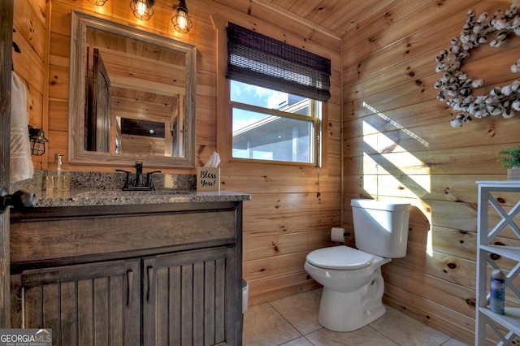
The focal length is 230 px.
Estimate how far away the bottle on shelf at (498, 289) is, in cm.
110.0
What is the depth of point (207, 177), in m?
1.510
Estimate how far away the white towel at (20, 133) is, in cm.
76.9
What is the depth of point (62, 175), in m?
1.261
